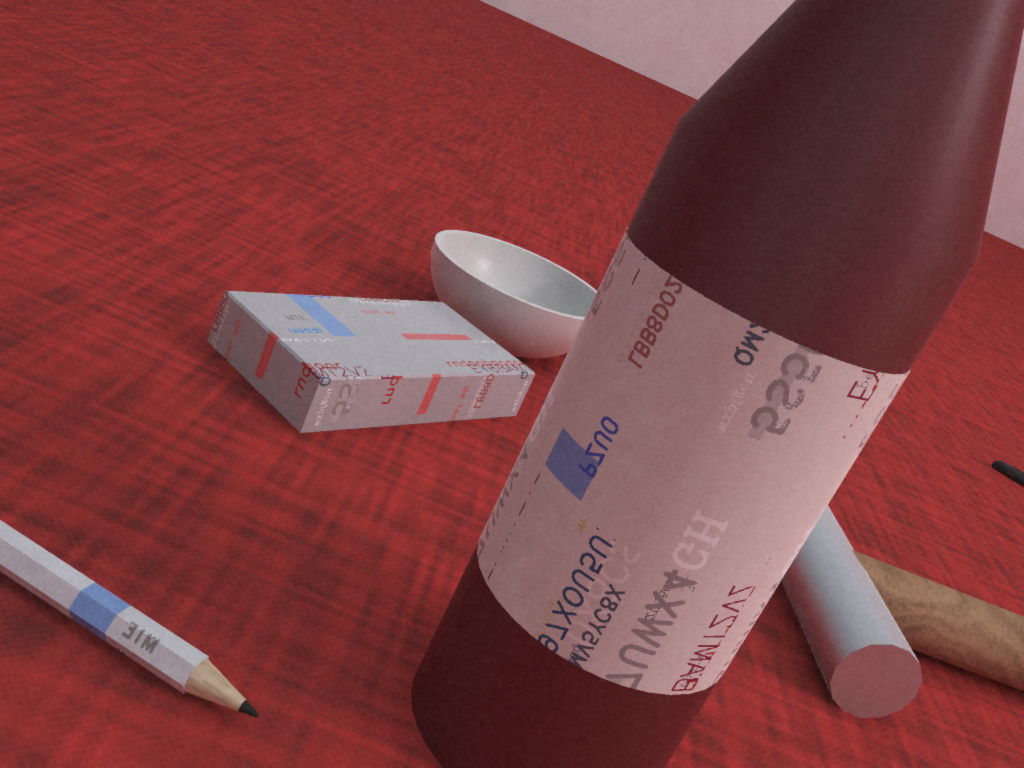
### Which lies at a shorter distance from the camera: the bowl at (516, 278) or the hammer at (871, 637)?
the hammer

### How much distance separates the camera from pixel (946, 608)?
34.6cm

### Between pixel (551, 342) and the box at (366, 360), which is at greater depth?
pixel (551, 342)

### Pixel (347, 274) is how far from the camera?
46.8cm

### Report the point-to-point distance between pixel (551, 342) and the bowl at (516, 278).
7.4cm

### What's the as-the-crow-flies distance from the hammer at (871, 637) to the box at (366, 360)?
17.7cm

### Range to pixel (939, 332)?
104.8cm

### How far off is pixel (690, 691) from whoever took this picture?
20.5cm

